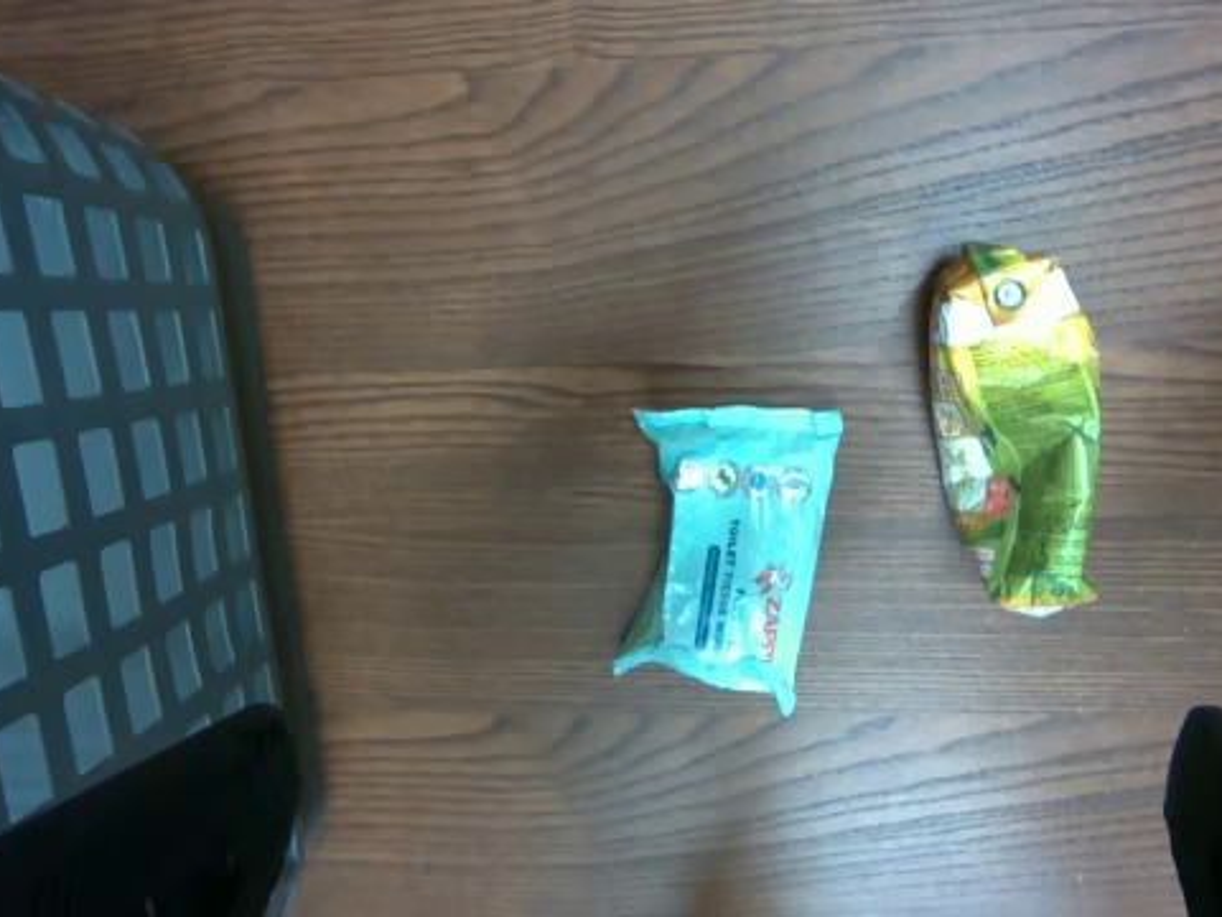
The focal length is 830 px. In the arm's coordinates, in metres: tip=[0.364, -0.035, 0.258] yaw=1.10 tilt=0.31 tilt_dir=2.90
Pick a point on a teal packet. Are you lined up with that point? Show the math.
Teal packet: pixel (747, 457)
Going straight down, the gripper lands at: (759, 449)
Offset right in the picture ≈ -0.005 m
Offset up in the picture ≈ -0.004 m
Picture right, in the arm's axes = (cos(yaw), sin(yaw)) = (cos(1.10), sin(1.10)) = (0.454, 0.891)
Picture up, in the arm's axes = (-sin(yaw), cos(yaw)) = (-0.891, 0.454)
Move = offset right * picture right + offset up * picture up = -0.005 * (0.454, 0.891) + (-0.004) * (-0.891, 0.454) = (0.001, -0.006) m
Goal = tip + move = (0.364, -0.035) + (0.001, -0.006) = (0.365, -0.041) m
Distance to move = sqrt(0.001^2 + (-0.006)^2) = 0.006 m
Lined up (within 0.02 m)? 0.006 < 0.02, so yes
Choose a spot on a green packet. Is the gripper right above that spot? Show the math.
Green packet: pixel (1011, 334)
Going straight down, the gripper lands at: (759, 449)
Offset right in the picture ≈ 0.089 m
Offset up in the picture ≈ 0.048 m
Picture right, in the arm's axes = (cos(yaw), sin(yaw)) = (cos(1.10), sin(1.10)) = (0.454, 0.891)
Picture up, in the arm's axes = (-sin(yaw), cos(yaw)) = (-0.891, 0.454)
Move = offset right * picture right + offset up * picture up = 0.089 * (0.454, 0.891) + 0.048 * (-0.891, 0.454) = (-0.002, 0.101) m
Goal = tip + move = (0.364, -0.035) + (-0.002, 0.101) = (0.362, 0.066) m
Distance to move = sqrt((-0.002)^2 + 0.101^2) = 0.101 m
Lined up (within 0.02 m)? 0.101 >= 0.02, so no
